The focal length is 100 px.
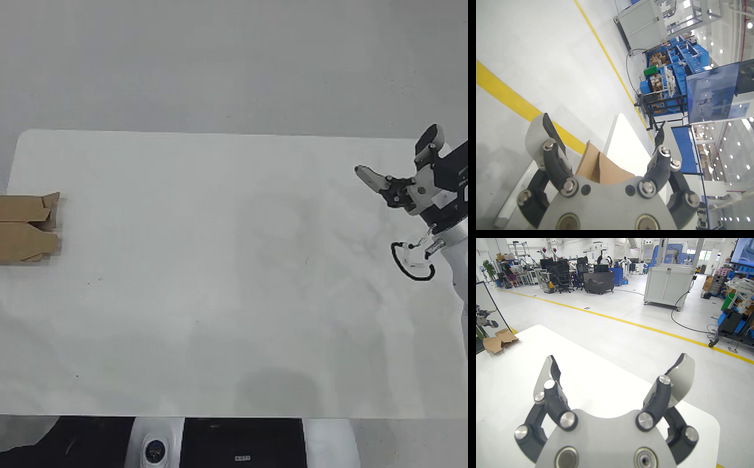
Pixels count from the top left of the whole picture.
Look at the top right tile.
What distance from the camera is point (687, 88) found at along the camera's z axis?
192.7 cm

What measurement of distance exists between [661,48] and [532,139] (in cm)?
643.6

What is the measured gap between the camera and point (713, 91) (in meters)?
1.81

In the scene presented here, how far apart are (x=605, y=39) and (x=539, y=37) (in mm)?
1275

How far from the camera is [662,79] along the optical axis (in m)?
2.99

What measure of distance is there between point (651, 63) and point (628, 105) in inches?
148.42

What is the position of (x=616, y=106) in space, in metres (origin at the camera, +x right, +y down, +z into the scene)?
(0.130, -0.170, 1.674)

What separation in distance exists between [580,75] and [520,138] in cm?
80.6

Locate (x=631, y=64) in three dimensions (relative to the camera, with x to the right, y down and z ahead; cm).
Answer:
(62.1, -139.9, 276.2)

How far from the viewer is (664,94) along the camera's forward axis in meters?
2.69

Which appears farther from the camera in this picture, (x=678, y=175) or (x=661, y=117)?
(x=661, y=117)

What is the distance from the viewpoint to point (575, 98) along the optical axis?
1000 mm

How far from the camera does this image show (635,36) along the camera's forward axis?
95.13 inches

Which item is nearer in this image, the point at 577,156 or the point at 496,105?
the point at 496,105

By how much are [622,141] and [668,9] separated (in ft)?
13.51

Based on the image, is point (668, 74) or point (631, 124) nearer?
point (631, 124)

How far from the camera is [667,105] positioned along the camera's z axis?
9.155ft

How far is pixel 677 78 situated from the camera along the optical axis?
315.0 centimetres

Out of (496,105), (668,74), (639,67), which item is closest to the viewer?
(496,105)

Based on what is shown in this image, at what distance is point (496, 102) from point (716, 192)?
647.2cm

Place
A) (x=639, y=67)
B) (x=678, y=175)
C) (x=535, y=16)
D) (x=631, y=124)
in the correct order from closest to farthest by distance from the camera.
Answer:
(x=678, y=175) < (x=535, y=16) < (x=631, y=124) < (x=639, y=67)

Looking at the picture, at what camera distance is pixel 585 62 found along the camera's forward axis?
3.940 ft

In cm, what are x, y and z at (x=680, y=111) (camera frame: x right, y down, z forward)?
(213.4, -16.3, 304.7)
